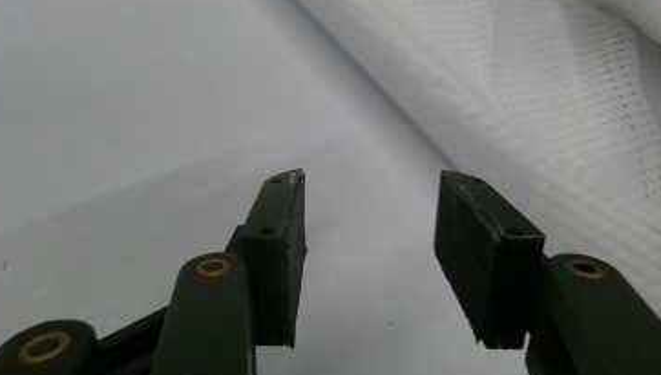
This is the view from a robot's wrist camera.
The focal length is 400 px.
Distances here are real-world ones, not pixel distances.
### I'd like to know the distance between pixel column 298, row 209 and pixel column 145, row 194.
Looks like 6.0 centimeters.

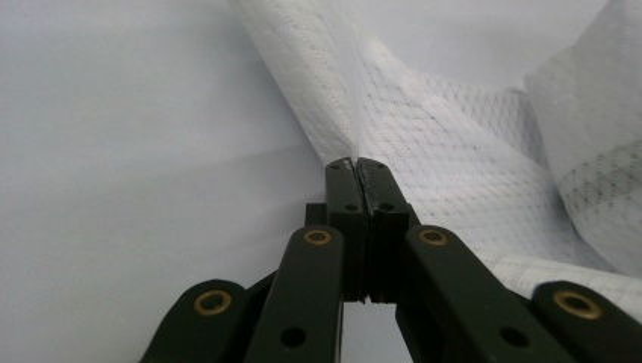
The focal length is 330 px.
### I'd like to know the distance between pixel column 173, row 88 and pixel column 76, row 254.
Looks like 6.0 centimeters.

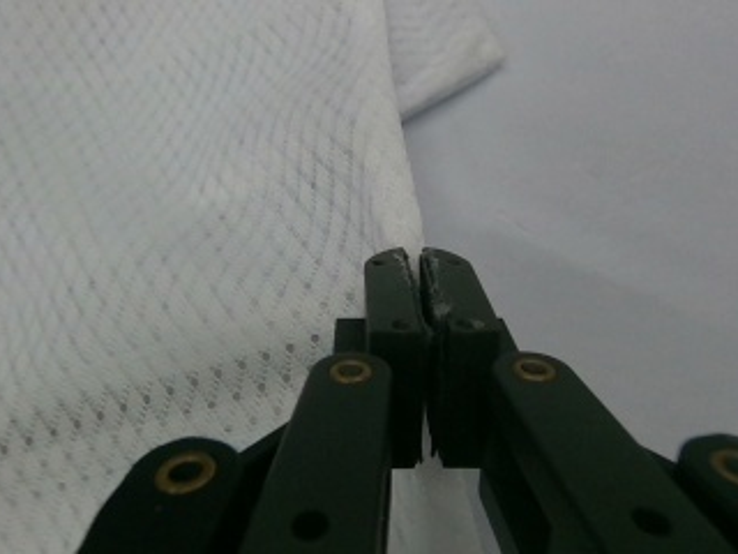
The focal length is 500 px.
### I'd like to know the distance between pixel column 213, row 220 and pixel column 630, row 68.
Looks like 12.8 centimeters.

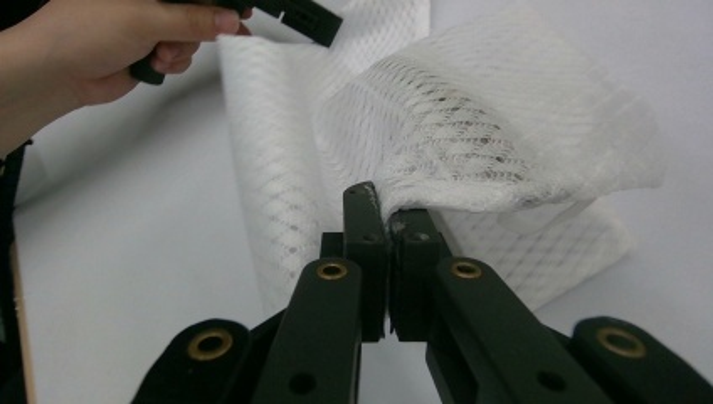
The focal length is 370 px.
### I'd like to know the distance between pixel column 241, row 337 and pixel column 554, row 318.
Looks like 14.7 centimeters.

